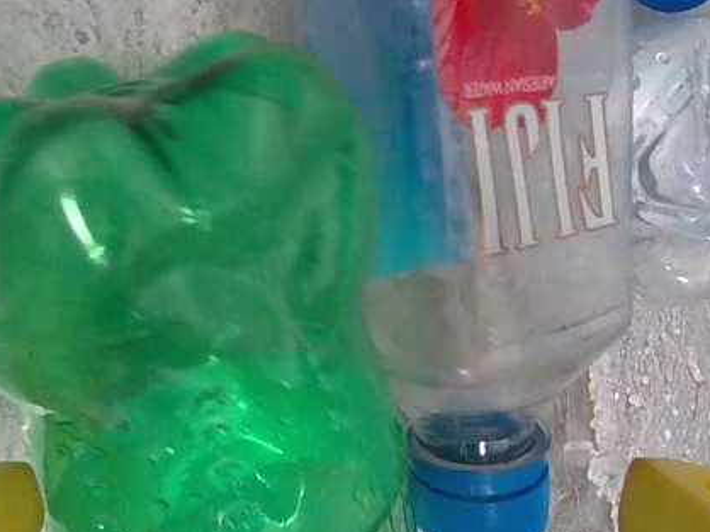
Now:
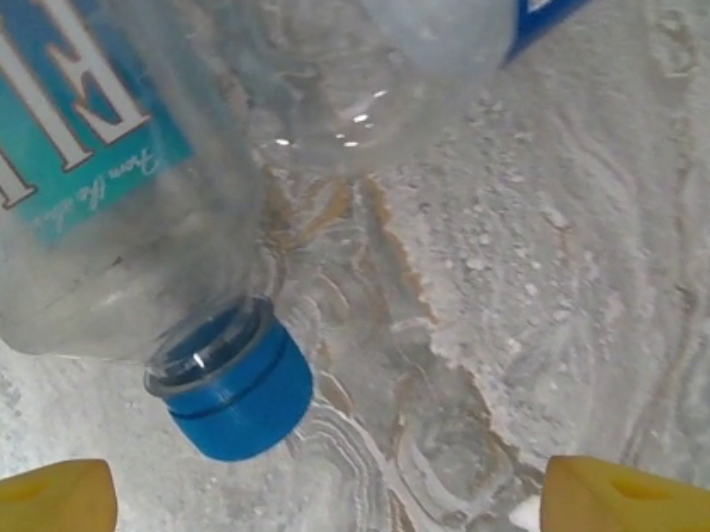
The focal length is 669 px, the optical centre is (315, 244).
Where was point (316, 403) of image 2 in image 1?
hidden
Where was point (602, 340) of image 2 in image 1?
hidden
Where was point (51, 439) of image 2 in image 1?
hidden
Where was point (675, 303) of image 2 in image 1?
out of view
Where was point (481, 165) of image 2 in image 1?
[656, 314]
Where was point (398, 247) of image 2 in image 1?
[586, 372]
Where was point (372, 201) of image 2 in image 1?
hidden
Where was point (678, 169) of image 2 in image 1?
out of view
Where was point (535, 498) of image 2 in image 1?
out of view
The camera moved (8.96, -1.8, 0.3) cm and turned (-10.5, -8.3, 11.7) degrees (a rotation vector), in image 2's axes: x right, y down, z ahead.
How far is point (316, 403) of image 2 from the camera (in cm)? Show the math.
Match in image 1: hidden, so can't triangulate
Estimated depth ≈ 18.7 cm
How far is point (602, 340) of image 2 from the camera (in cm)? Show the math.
Match in image 1: hidden, so can't triangulate
Estimated depth ≈ 21.9 cm
